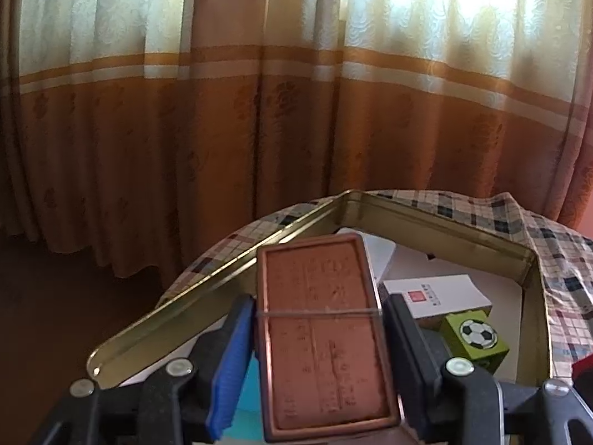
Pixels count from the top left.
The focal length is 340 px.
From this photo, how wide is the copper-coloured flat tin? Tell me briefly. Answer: Around 41 millimetres across.
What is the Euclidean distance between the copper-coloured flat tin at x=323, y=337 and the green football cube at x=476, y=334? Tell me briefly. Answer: Approximately 129 millimetres.
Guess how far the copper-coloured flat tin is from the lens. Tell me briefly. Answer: 103 millimetres.
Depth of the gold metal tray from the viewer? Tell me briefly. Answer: Maybe 199 millimetres.
